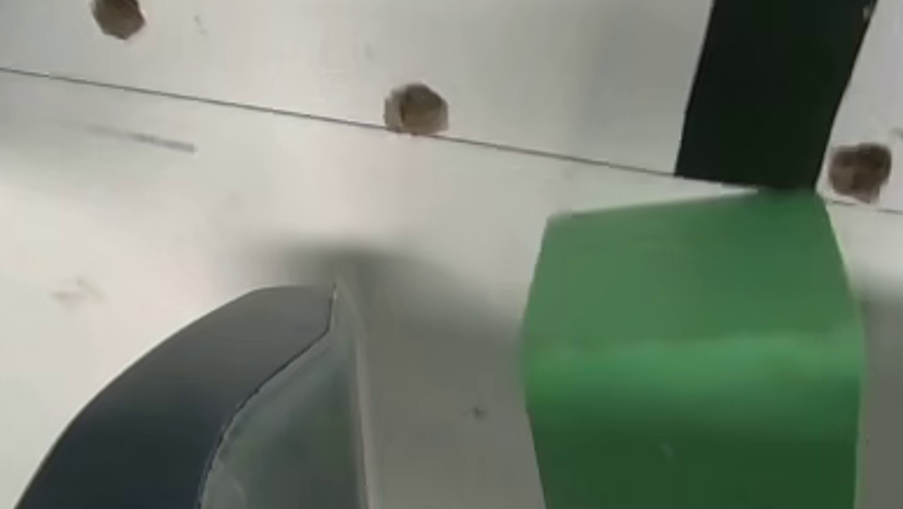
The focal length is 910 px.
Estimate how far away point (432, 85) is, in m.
0.139
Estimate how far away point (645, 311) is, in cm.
11.6
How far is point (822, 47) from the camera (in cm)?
12.1
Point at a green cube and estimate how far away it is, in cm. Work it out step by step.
Position in the image: (691, 330)
Edges: (526, 386), (859, 386)
Span in the image = 859 − 526 = 333 px
Physical span ≈ 3.8 cm
Depth = focal length × physical span ÷ span in the image = 910 × 3.8 ÷ 333 = 10.4 cm
